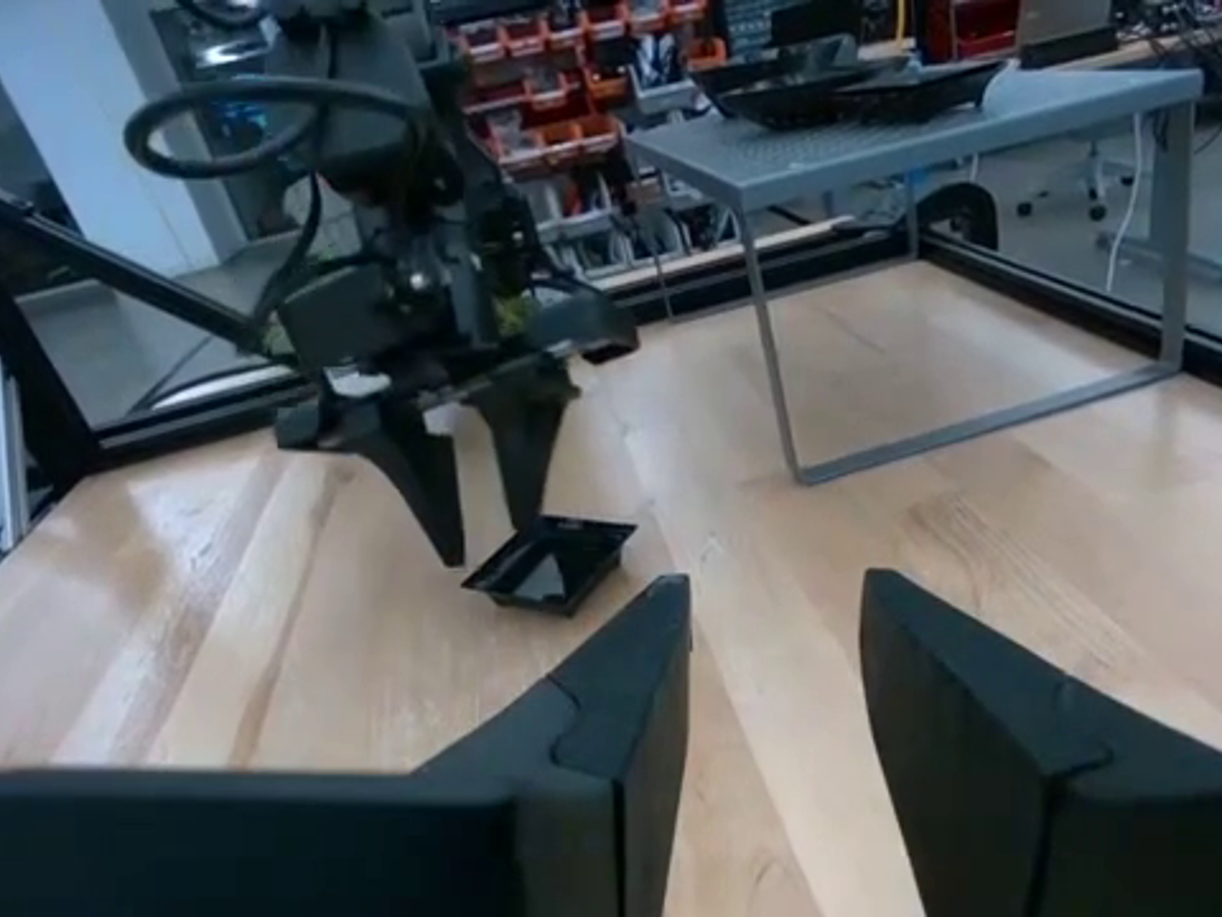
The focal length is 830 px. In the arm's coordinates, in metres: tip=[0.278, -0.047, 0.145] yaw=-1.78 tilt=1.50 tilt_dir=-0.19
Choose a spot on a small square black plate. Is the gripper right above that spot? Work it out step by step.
Small square black plate: pixel (558, 559)
Going straight down, the gripper lands: below the image
Gap right in the image: about -0.102 m
Gap up in the image: about 0.240 m
Image right, in the arm's axes = (cos(yaw), sin(yaw)) = (cos(-1.78), sin(-1.78)) = (-0.208, -0.978)
Image up, in the arm's axes = (-sin(yaw), cos(yaw)) = (0.978, -0.208)
Move = gap right * image right + gap up * image up = -0.102 * (-0.208, -0.978) + 0.240 * (0.978, -0.208) = (0.256, 0.050) m
Goal = tip + move = (0.278, -0.047) + (0.256, 0.050) = (0.534, 0.003) m
Distance to move = sqrt(0.256^2 + 0.050^2) = 0.261 m
Lined up (within 0.02 m)? 0.261 >= 0.02, so no
